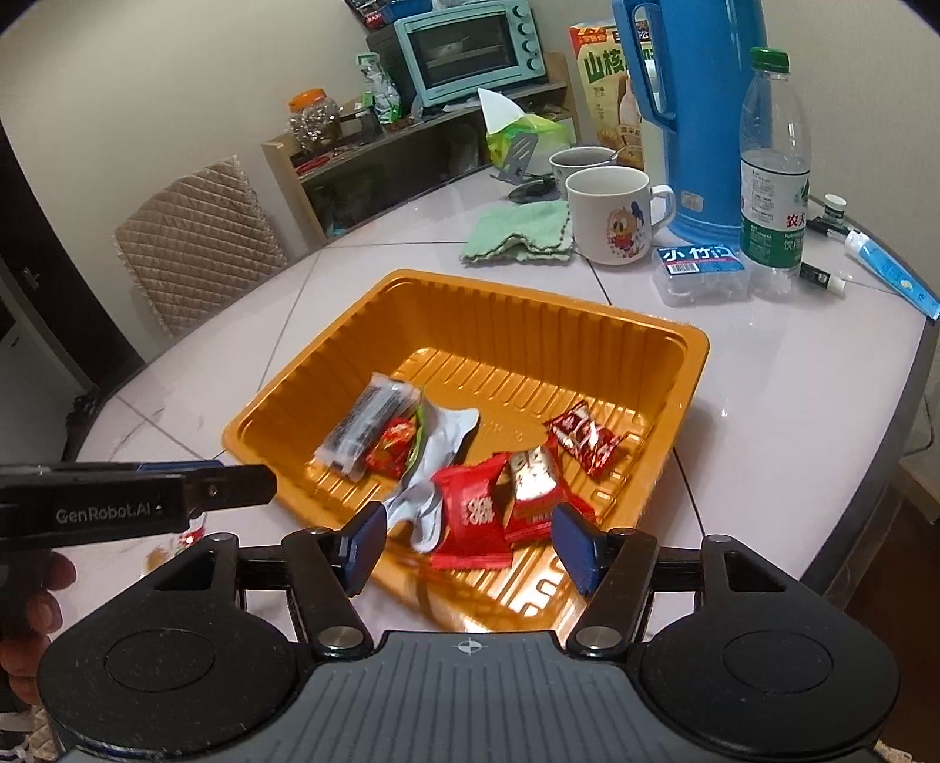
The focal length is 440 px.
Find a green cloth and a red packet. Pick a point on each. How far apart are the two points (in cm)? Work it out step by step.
Green cloth: at (520, 231), depth ≈ 45.0 cm
Red packet: at (474, 544), depth ≈ 24.4 cm
Difference in the image plane ≈ 27.4 cm
Depth difference = 45.0 - 24.4 = 20.6 cm
Distance = √(difference in the image plane² + depth difference²) = √(27.4² + 20.6²) = 34.3 cm
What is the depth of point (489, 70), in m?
1.047
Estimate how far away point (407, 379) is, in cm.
37.5
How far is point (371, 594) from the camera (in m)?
0.257
